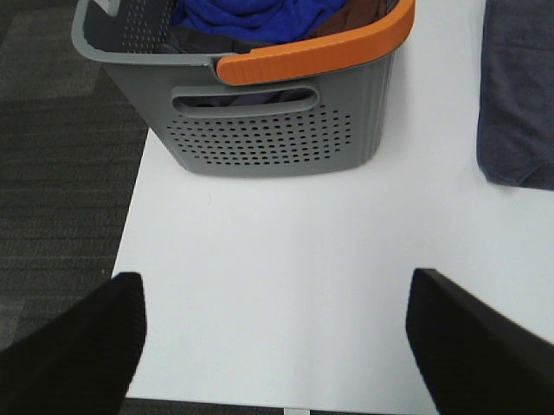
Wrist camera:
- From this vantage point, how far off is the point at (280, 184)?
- about 46.6 centimetres
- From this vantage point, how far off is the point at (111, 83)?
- about 163.4 centimetres
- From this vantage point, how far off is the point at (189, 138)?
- about 40.7 centimetres
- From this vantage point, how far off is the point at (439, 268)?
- about 39.6 centimetres
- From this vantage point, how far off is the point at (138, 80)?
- about 33.3 centimetres
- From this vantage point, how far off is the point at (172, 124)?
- about 39.0 centimetres
